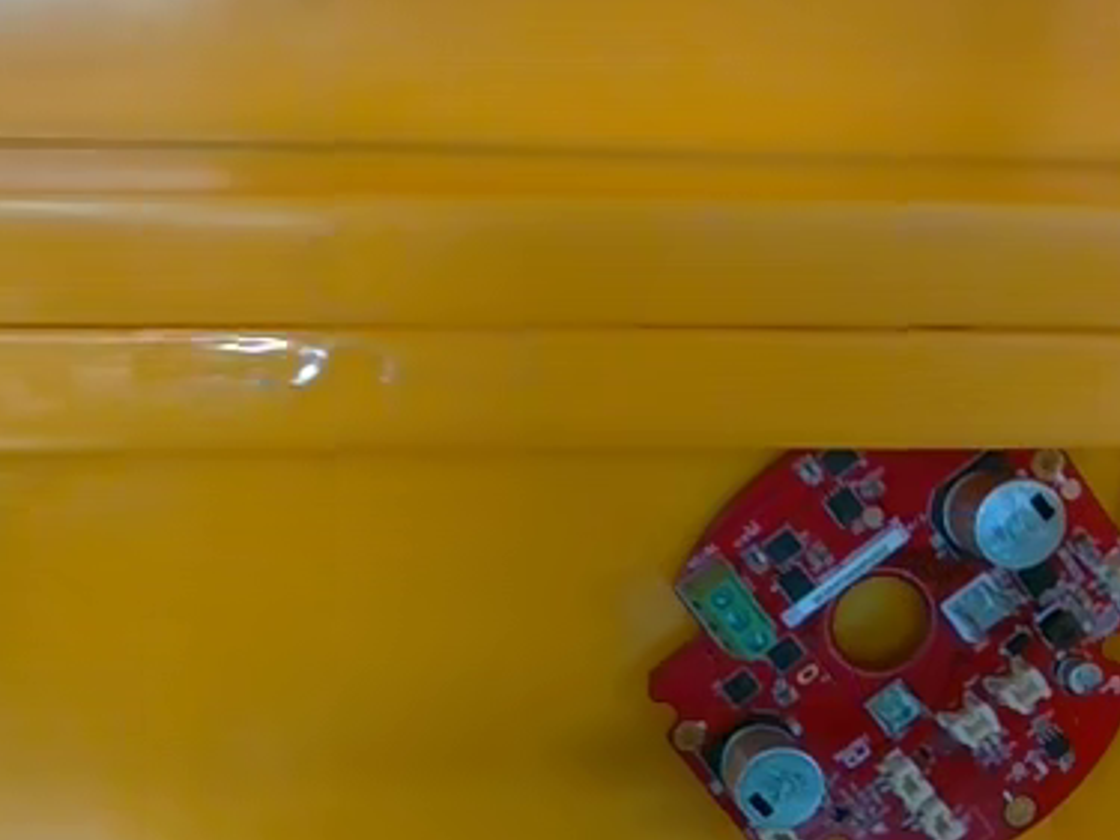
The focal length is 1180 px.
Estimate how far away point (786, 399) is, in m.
0.147
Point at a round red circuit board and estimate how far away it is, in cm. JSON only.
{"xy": [903, 662], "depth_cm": 22.9}
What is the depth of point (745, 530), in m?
0.220
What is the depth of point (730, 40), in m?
0.192
